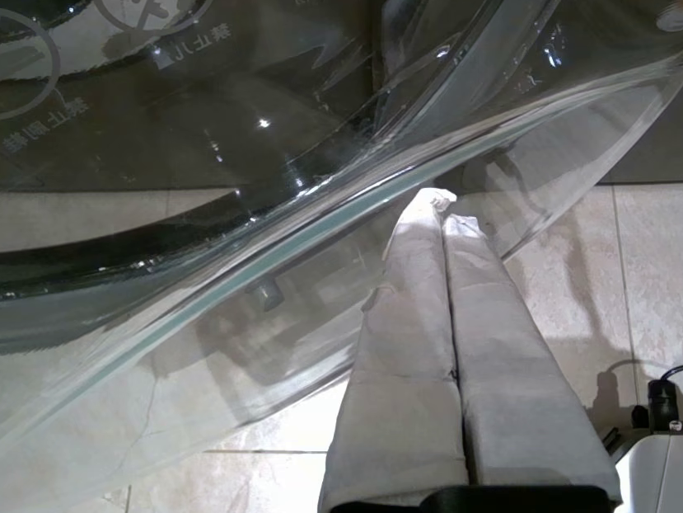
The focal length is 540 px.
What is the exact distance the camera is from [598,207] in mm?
779

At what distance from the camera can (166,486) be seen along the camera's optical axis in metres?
0.713

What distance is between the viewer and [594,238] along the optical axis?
76.5 cm

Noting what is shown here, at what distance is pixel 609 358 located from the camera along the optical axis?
0.714 meters

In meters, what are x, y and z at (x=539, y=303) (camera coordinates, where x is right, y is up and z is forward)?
(0.284, -0.068, 0.744)

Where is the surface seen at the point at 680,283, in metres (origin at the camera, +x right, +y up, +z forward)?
(0.495, -0.039, 0.736)

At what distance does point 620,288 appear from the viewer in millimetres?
741

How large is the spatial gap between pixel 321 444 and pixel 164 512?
215 millimetres

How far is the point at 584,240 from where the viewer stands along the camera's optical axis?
76.5 centimetres

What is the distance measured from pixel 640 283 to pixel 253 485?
0.607 m

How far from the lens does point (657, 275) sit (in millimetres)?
742

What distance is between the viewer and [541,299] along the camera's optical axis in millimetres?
745

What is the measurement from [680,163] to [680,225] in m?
0.104

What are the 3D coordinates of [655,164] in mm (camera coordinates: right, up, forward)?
(441, 130, 711)

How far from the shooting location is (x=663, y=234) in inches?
29.91
